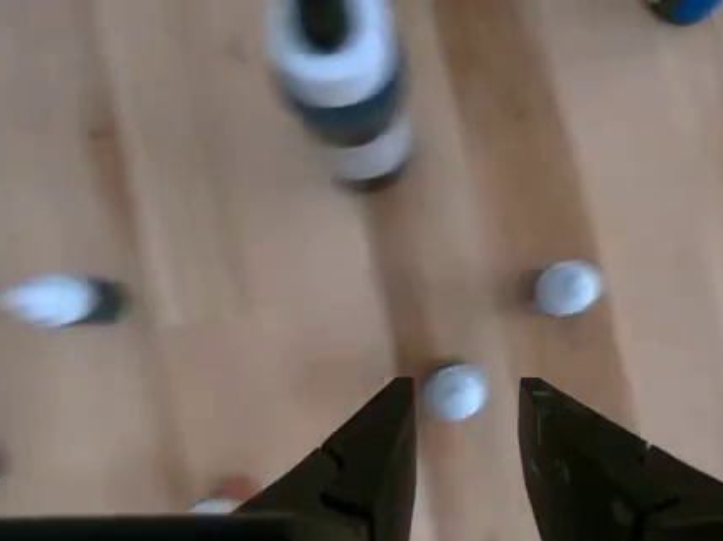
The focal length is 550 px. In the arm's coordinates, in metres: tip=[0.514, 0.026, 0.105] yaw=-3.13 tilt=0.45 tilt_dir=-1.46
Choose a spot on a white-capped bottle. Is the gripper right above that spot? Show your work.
White-capped bottle: at (457, 391)
Where the gripper would land: (463, 379)
Error right in the image: about -0.002 m
Error up in the image: about -0.004 m
Image right, in the arm's axes = (cos(yaw), sin(yaw)) = (cos(-3.13), sin(-3.13)) = (-1.000, -0.012)
Image up, in the arm's axes = (-sin(yaw), cos(yaw)) = (0.012, -1.000)
Move = error right * image right + error up * image up = -0.002 * (-1.000, -0.012) + (-0.004) * (0.012, -1.000) = (0.002, 0.004) m
Goal = tip + move = (0.514, 0.026) + (0.002, 0.004) = (0.516, 0.030) m
Distance to move = sqrt(0.002^2 + 0.004^2) = 0.004 m
Lined up (within 0.02 m)? 0.004 < 0.02, so yes
